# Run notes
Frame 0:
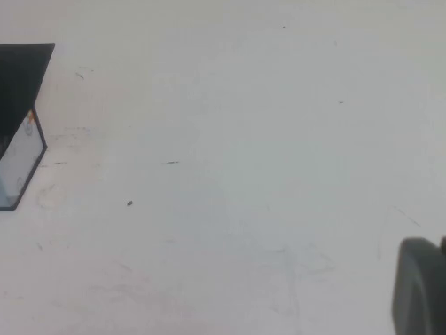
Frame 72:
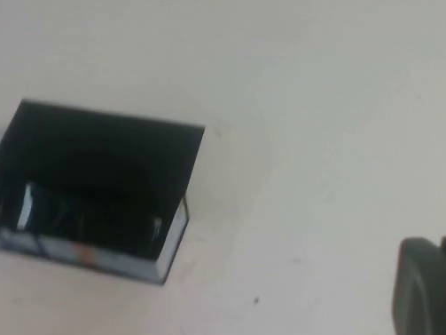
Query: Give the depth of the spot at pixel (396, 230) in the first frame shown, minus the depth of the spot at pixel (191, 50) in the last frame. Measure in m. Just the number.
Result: -0.328
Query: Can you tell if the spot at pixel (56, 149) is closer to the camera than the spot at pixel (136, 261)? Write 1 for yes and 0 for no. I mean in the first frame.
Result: 0
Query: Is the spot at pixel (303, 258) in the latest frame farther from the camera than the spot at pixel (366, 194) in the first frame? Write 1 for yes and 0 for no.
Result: 1
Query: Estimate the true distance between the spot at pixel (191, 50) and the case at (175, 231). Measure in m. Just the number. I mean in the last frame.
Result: 0.285
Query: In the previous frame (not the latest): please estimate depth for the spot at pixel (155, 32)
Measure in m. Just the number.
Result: 0.565
